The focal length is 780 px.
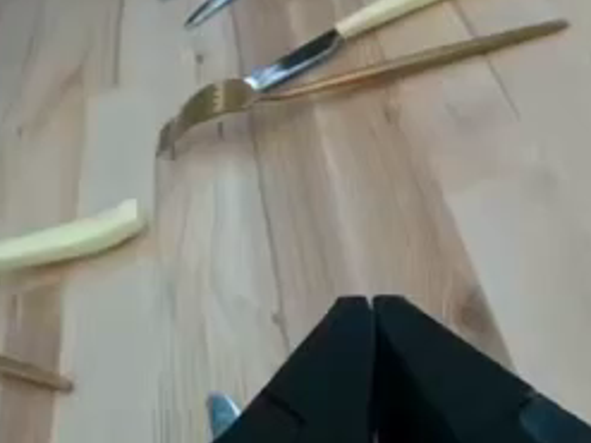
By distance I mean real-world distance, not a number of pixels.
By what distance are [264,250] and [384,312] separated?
23.7 centimetres

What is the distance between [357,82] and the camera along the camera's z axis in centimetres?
39.5

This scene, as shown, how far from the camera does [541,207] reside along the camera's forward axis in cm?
30.5

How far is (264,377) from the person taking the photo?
0.292m

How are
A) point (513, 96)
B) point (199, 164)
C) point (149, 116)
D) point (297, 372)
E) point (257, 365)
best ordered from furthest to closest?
point (149, 116)
point (199, 164)
point (513, 96)
point (257, 365)
point (297, 372)

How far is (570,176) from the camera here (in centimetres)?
31.1

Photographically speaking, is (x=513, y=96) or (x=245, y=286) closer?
(x=245, y=286)

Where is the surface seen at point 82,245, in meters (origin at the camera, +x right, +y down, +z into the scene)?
(-0.100, 0.011, 0.365)

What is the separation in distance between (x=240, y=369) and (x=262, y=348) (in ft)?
0.038

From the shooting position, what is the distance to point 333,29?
0.420 meters

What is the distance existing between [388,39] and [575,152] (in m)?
0.135

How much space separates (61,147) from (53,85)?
7.3 centimetres

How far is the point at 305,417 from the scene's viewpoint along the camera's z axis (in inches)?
2.76

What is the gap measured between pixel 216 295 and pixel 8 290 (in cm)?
11.2

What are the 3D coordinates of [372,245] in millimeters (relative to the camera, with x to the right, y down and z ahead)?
(31, 10, 319)

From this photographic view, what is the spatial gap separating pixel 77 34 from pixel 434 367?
19.71 inches

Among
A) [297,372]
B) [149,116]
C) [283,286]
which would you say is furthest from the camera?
[149,116]

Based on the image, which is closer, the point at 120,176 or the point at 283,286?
the point at 283,286

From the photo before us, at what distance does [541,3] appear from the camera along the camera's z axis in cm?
39.2

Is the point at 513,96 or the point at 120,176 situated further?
the point at 120,176

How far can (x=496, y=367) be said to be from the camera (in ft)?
0.271

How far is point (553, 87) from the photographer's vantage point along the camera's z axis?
348 millimetres

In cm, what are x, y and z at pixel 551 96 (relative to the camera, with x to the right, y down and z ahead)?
(11.4, -5.6, 34.4)
